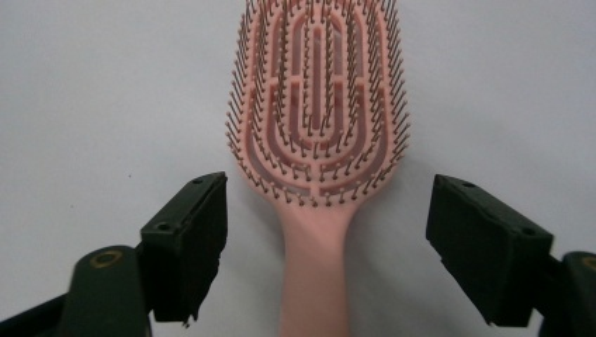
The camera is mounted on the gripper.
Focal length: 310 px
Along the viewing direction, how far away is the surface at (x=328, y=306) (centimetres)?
9.1 centimetres

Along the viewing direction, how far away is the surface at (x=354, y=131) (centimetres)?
12.3 centimetres

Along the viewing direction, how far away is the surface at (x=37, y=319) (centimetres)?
5.4 centimetres

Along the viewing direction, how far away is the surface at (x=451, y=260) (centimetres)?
8.3 centimetres

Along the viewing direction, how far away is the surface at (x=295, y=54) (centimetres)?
13.9 centimetres

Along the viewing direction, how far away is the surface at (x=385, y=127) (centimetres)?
12.6 centimetres

